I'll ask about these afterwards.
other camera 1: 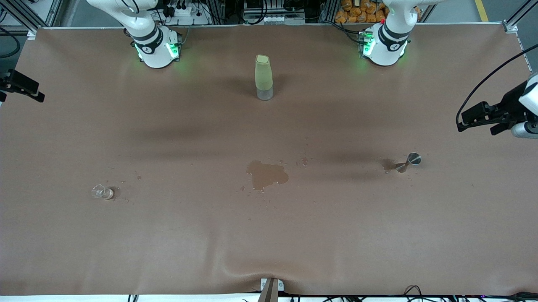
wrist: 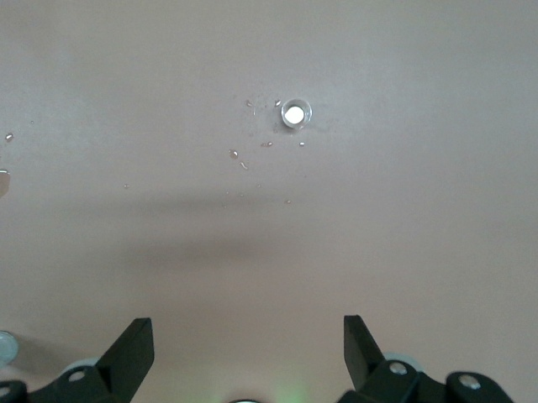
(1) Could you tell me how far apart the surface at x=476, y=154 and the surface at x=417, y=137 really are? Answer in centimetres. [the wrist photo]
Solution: 11.9 cm
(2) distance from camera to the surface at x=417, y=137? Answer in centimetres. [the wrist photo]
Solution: 60.6 cm
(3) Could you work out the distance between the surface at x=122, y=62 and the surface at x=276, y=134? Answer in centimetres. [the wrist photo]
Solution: 30.9 cm
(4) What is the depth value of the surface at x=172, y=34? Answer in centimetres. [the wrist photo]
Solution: 57.6 cm
